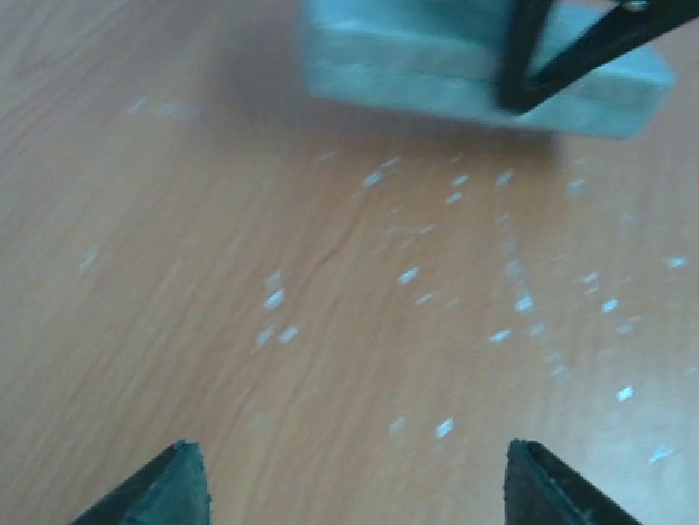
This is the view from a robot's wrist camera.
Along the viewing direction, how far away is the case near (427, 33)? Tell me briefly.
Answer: Roughly 9.0 in.
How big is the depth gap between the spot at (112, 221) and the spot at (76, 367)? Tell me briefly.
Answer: It's 1.4 in farther away.
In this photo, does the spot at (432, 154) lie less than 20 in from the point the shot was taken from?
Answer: yes
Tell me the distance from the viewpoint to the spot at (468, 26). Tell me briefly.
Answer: 9.4 in from the camera.
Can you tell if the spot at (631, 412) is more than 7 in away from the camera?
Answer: yes
